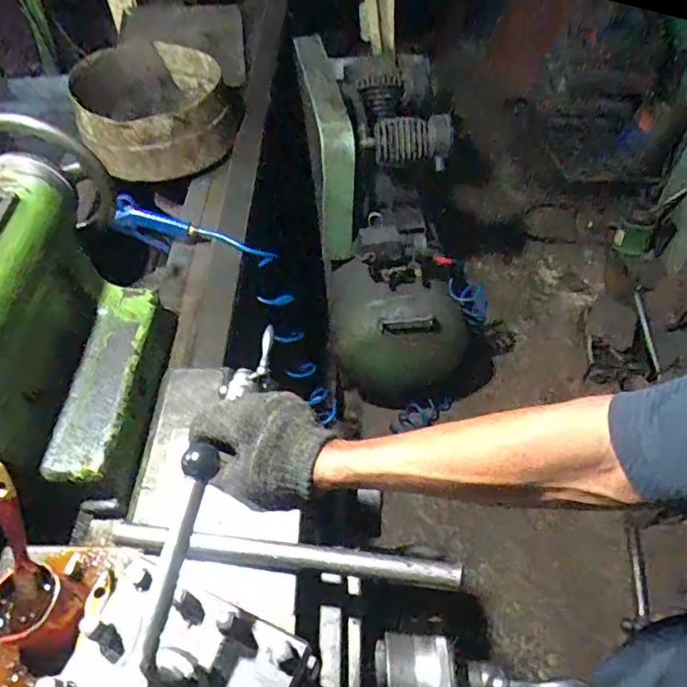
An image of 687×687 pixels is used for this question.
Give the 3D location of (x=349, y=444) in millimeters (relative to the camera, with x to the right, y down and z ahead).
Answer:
(5, 92, 494)

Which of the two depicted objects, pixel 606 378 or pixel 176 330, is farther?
pixel 606 378

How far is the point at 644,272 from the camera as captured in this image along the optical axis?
5.643ft

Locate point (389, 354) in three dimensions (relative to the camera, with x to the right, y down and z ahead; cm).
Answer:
(12.4, 2.9, 147.5)

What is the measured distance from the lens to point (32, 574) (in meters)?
0.480

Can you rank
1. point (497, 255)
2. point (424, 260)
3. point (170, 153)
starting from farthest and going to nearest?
point (497, 255) > point (424, 260) > point (170, 153)

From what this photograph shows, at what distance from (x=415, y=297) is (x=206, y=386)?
0.714 m

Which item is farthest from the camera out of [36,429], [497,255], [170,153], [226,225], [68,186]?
[497,255]

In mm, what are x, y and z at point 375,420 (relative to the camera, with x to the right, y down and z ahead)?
(91, 217, 1535)

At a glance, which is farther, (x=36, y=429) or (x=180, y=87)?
(x=180, y=87)

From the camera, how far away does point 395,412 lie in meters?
1.544

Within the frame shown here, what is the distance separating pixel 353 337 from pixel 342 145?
476mm

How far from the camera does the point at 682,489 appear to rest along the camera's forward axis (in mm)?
293

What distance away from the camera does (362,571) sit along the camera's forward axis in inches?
17.99

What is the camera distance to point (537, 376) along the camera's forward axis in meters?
1.780

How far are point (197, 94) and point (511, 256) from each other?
1.300 meters

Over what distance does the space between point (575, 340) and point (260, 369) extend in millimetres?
1546

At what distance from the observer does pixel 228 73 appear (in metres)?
1.576

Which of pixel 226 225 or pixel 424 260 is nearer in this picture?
pixel 226 225

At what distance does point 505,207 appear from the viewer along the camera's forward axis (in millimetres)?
1720

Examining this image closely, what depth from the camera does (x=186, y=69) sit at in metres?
1.164

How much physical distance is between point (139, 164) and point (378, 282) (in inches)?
22.71

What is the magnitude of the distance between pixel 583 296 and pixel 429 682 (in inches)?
64.26
